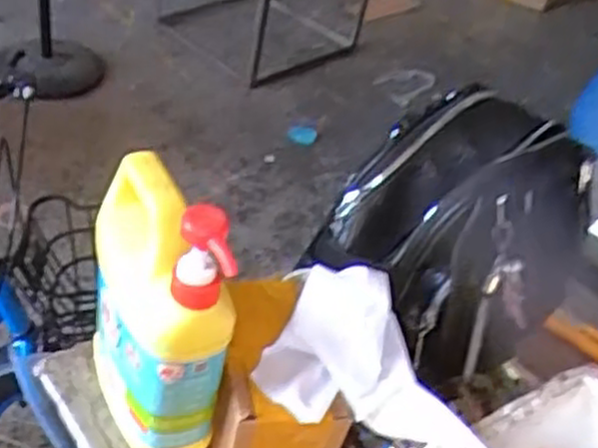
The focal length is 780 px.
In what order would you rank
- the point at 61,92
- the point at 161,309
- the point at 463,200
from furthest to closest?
the point at 61,92 > the point at 463,200 > the point at 161,309

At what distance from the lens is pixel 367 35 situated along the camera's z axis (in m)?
2.773

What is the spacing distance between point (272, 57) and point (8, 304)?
5.355ft

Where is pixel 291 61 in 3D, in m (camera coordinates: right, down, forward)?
(-0.038, -0.489, 2.477)

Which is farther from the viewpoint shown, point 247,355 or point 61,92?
point 61,92

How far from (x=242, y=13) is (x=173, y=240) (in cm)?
216.9

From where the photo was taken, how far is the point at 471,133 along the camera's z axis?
65.6 cm

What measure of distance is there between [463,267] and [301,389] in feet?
0.515

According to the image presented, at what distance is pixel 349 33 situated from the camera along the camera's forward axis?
278.9 cm

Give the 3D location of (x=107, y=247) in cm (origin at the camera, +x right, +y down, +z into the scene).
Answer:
(-14.4, 1.7, 57.0)

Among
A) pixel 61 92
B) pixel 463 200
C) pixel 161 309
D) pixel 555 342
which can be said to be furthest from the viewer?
pixel 61 92

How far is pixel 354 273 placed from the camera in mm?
595

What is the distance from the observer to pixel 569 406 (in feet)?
2.191

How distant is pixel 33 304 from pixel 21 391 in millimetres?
158

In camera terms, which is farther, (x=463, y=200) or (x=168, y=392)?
(x=463, y=200)

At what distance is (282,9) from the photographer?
255.5cm

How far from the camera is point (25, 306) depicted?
98.1 centimetres

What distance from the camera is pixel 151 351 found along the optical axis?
505mm

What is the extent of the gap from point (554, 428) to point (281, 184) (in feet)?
4.995

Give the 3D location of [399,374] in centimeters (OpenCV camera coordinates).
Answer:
(7.1, 11.1, 58.0)

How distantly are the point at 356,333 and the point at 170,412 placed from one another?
0.483 feet

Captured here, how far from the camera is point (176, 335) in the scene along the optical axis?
0.494 meters
